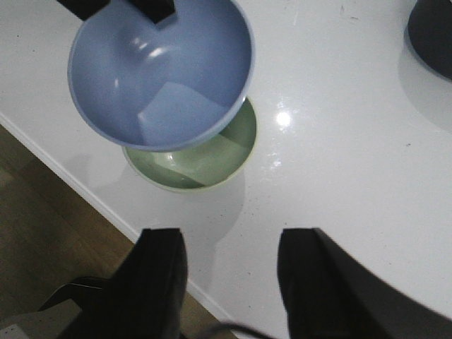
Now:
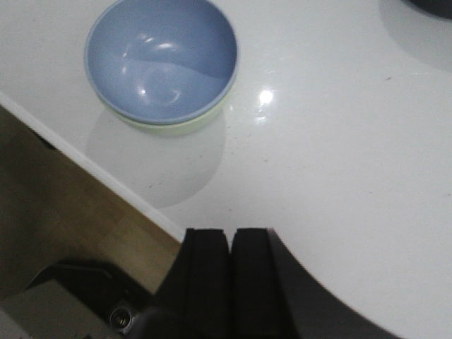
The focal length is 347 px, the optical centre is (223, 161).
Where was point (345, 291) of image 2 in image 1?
out of view
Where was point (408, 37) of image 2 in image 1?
[429, 103]
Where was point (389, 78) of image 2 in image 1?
[408, 145]
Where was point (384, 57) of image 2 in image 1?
[404, 123]
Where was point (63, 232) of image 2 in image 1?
[81, 249]
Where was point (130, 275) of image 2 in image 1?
hidden
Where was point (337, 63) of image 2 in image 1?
[357, 127]
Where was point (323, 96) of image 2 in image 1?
[342, 160]
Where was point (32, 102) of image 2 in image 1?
[66, 154]
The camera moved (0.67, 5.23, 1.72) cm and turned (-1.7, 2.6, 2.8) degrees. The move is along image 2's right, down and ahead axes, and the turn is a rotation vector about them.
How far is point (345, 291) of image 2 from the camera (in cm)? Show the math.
Same point in image 1: out of view, so can't triangulate
Depth ≈ 30.7 cm
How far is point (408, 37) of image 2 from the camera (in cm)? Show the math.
Same point in image 1: (429, 103)
Lens distortion: small
Without the rotation = (429, 103) rotated by (1.7, -2.6, -2.8) degrees = (406, 85)
Disparity in y = 85 − 37 = 48 px
Pixels from centre = 85 − 161 = -76 px
Depth = (focal length × move down − pixels from centre × move ahead) / disparity = (347 × 5.23 − (-76) × 1.72) / 48 = (1814.81 − (-130.72)) / 48 = 1945.53 / 48 = 40.5 cm
